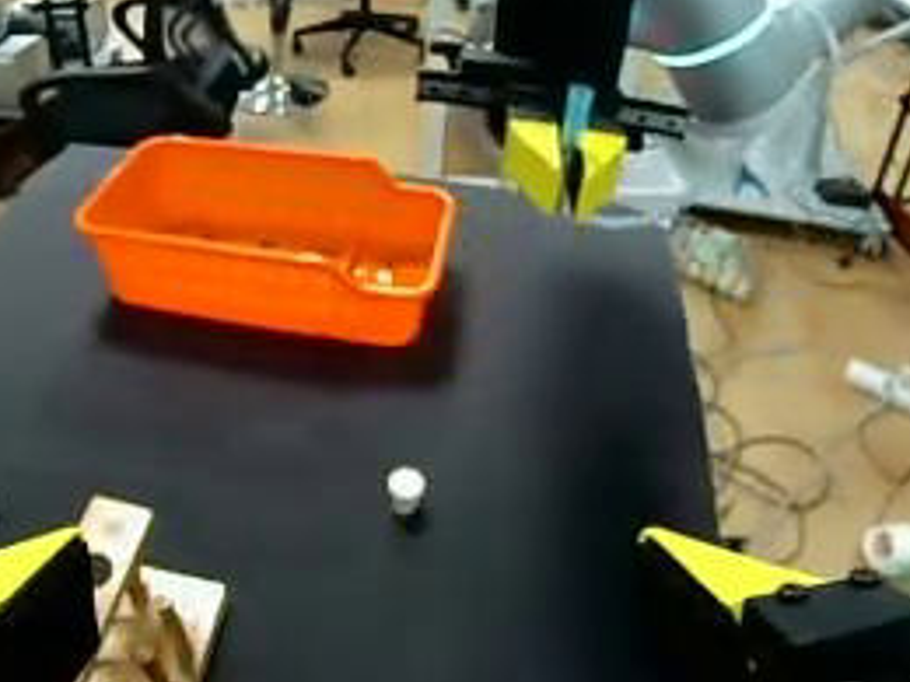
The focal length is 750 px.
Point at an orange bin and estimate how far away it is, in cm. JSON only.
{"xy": [316, 285], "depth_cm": 55.2}
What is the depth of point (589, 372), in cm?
56.6
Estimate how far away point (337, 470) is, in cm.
49.3
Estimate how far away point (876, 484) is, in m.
1.320
